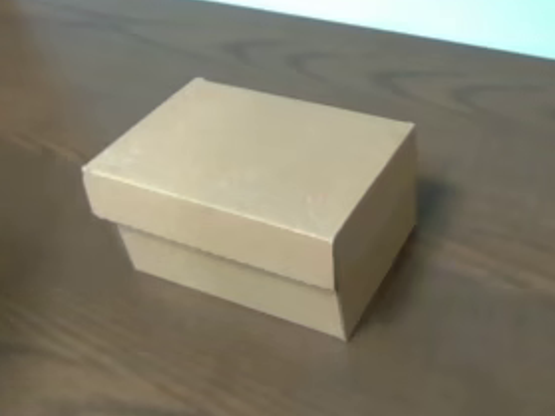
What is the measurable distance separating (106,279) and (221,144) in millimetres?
156

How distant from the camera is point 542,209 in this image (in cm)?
51.9

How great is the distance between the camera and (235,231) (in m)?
0.425

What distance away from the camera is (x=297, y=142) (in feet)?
1.534

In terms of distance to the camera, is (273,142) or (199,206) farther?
(273,142)

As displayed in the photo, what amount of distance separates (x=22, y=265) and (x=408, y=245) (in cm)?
31.9

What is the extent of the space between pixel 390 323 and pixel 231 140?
0.572ft

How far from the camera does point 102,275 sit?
54.7cm

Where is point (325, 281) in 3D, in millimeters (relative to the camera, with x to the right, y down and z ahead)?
(31, 47, 408)

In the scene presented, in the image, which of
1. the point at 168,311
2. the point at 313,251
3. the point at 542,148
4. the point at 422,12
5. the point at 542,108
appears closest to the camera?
the point at 313,251

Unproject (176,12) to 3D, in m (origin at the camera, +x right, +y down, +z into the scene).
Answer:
(-0.129, -0.256, 0.911)

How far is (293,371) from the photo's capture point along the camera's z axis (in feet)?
1.448

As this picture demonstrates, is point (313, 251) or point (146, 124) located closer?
point (313, 251)

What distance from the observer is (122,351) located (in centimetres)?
48.3

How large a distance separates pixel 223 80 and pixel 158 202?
0.336 metres

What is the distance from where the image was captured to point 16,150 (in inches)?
27.85

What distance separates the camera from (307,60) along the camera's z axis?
76.7 cm

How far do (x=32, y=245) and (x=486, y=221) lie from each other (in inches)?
15.15

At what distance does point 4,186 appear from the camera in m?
0.664

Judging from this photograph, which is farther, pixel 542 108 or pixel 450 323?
pixel 542 108

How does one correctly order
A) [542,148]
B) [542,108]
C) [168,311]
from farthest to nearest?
[542,108]
[542,148]
[168,311]

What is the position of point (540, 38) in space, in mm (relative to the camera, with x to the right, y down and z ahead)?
(293, -190, 700)

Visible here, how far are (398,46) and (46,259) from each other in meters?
0.449
